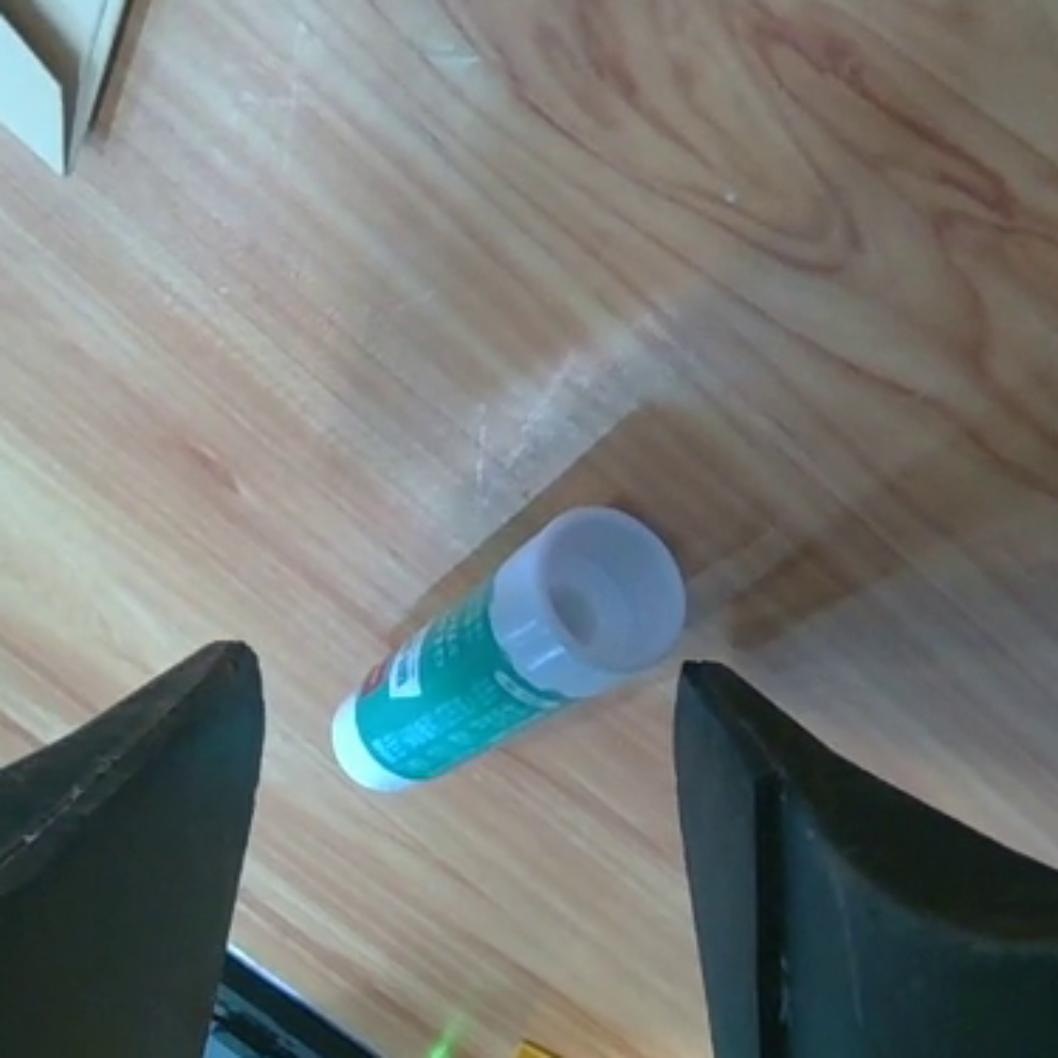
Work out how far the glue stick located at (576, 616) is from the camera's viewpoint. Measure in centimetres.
Looks like 13.3 cm.

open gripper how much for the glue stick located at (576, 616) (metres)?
I'd put it at 0.017 m.

